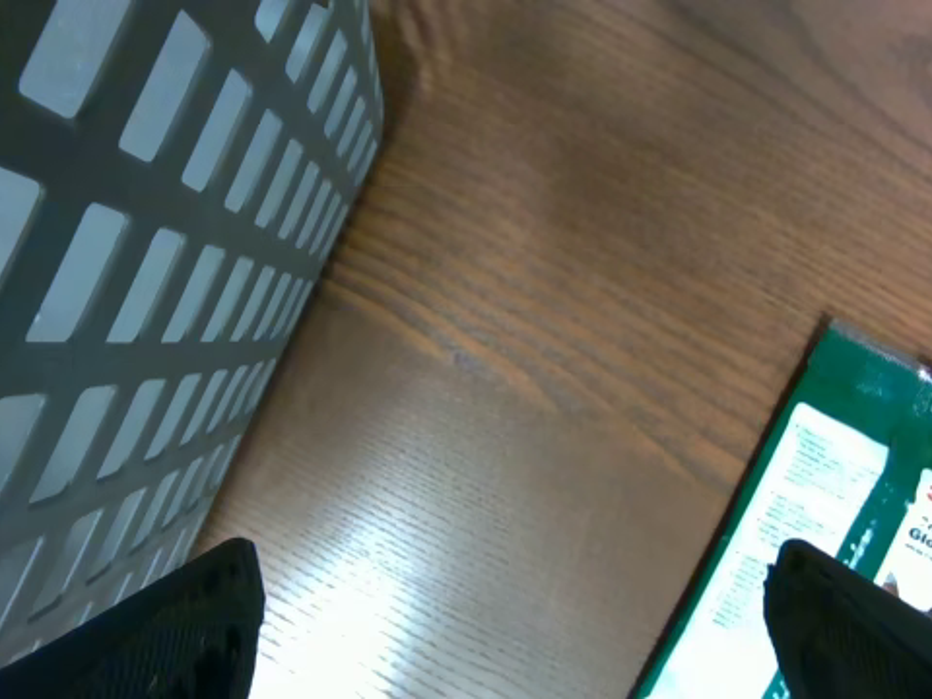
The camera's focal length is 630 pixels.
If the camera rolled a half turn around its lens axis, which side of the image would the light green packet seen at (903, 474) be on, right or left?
left
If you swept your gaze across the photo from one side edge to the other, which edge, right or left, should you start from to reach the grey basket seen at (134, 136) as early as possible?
left
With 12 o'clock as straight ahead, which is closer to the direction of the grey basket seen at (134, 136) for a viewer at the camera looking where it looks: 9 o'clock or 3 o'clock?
9 o'clock
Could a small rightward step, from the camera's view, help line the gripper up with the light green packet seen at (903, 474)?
yes
